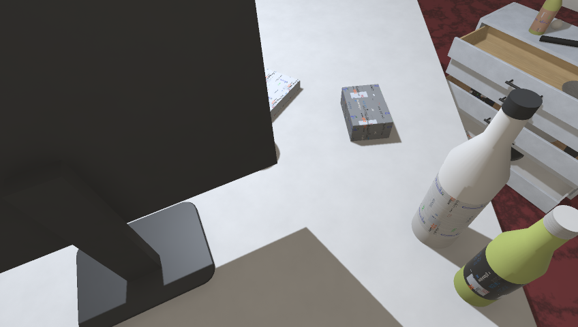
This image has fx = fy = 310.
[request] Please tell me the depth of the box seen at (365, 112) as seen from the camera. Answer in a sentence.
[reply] The z-distance from the camera to the box seen at (365, 112) is 26.5 in.
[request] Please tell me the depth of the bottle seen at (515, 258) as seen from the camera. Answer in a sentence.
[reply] The z-distance from the camera to the bottle seen at (515, 258) is 14.3 in.
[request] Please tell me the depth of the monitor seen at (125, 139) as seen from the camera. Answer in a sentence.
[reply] The z-distance from the camera to the monitor seen at (125, 139) is 13.6 in.
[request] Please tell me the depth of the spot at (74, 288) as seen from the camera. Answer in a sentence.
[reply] The z-distance from the camera to the spot at (74, 288) is 20.7 in.
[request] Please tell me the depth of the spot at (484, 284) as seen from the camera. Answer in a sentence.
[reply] The z-distance from the camera to the spot at (484, 284) is 16.6 in.
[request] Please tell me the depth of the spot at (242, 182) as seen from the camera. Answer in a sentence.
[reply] The z-distance from the camera to the spot at (242, 182) is 25.2 in.
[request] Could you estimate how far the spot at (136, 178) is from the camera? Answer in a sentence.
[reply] Looking through the camera, the spot at (136, 178) is about 15.6 in away.
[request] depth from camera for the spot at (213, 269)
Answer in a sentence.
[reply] In this image, the depth of the spot at (213, 269) is roughly 20.6 in.
